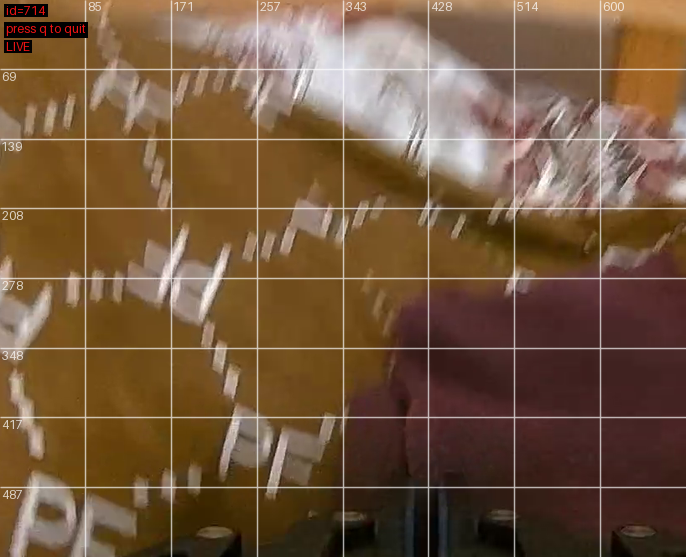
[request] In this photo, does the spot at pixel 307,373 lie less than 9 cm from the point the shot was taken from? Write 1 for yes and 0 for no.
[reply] 0
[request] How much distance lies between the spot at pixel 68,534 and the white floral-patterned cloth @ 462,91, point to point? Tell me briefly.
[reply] Roughly 29.5 cm in a straight line.
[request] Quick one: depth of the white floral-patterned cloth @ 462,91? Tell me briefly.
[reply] About 33.9 cm from the camera.
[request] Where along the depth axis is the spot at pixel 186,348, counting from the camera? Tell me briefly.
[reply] The depth is 20.8 cm.
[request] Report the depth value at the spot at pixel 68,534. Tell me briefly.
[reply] 15.2 cm, roughly.
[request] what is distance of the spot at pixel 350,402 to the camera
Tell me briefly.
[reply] It's roughly 21.8 cm from the lens.
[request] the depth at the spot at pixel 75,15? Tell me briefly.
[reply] Approximately 24.1 cm.
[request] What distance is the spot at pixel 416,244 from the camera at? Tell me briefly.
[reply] Its depth is about 26.5 cm.
